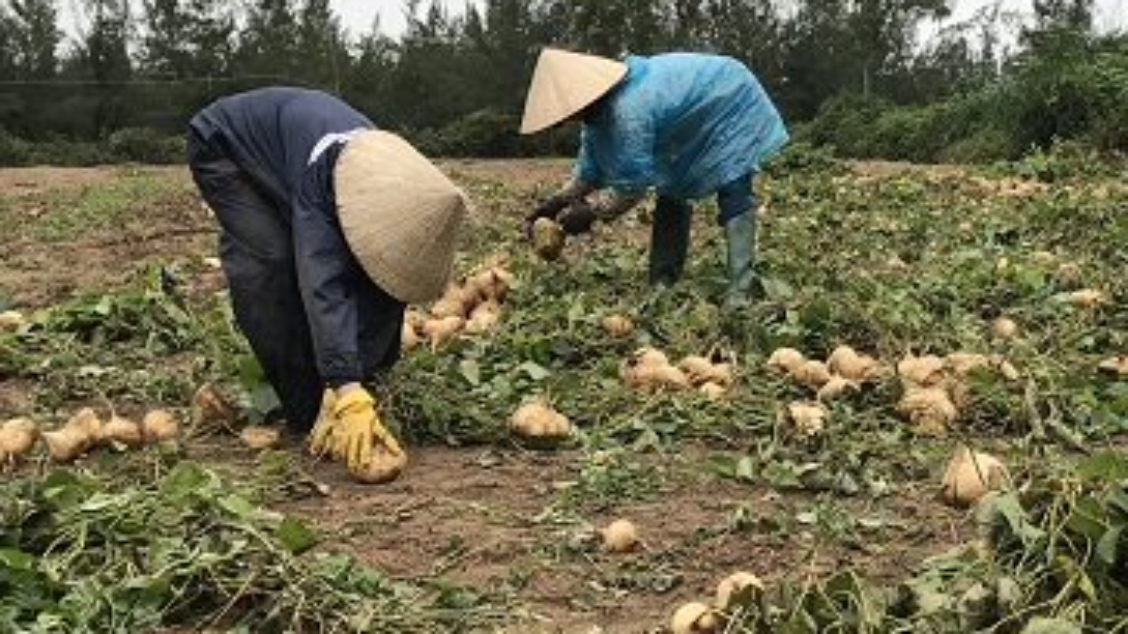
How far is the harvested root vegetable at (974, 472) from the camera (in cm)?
370.9
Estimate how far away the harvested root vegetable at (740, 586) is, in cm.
295.2
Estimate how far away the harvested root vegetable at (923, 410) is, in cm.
446.1
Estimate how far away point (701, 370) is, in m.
4.926
